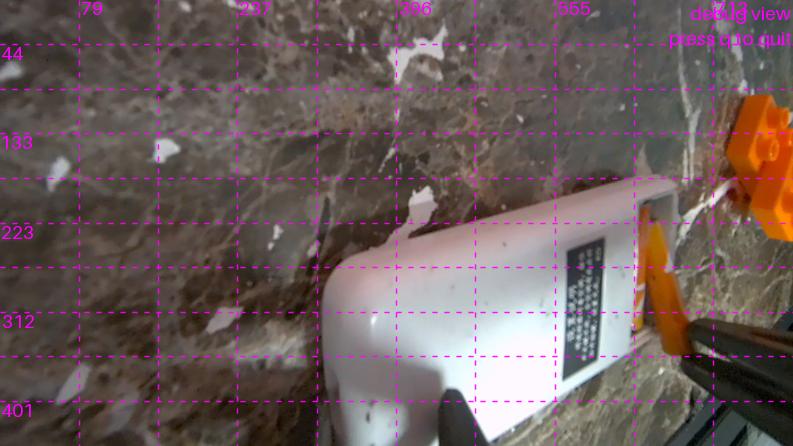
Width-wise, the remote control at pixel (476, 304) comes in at 2.1 inches.
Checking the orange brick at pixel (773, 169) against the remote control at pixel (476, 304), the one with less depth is the remote control.
